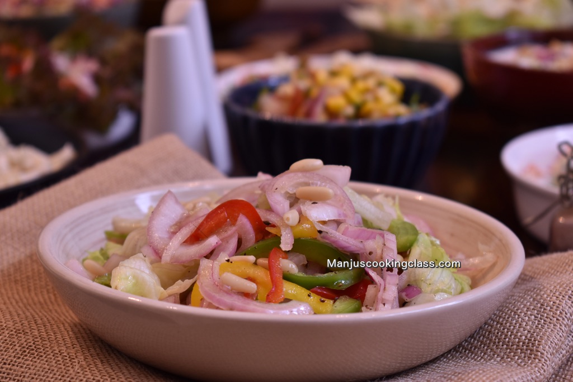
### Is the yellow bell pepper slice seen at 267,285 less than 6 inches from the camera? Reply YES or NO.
NO

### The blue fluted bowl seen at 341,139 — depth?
22.9 inches

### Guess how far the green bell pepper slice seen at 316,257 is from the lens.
15.4 inches

